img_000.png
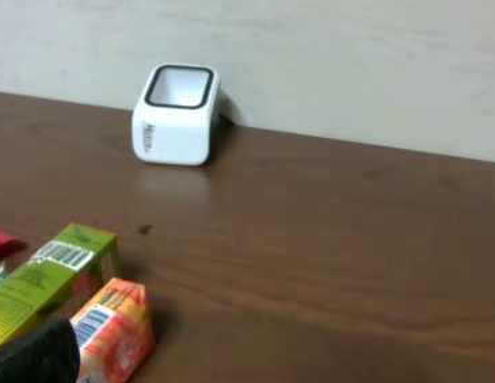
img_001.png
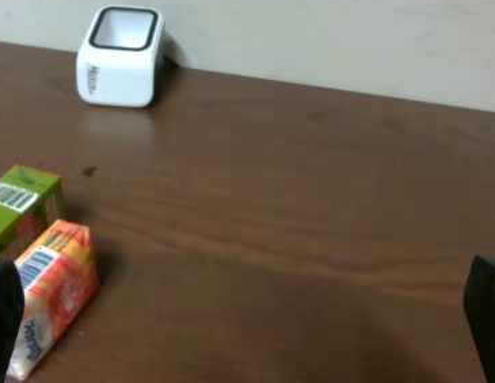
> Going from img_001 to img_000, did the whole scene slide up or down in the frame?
down
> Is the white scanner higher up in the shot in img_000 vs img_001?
no
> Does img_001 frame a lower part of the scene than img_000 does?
yes
